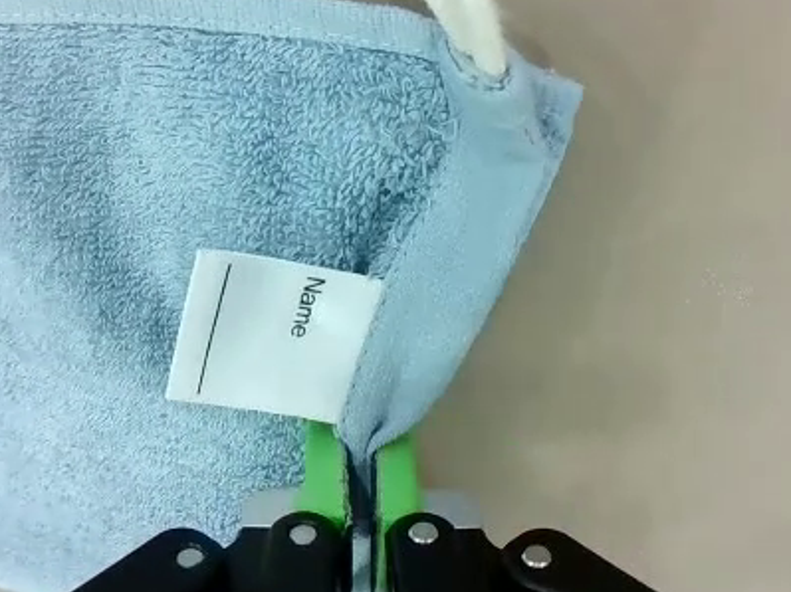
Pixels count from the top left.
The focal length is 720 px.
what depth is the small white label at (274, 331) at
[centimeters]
approximately 14.1 cm
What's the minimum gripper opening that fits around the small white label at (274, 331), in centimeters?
approximately 3.6 cm
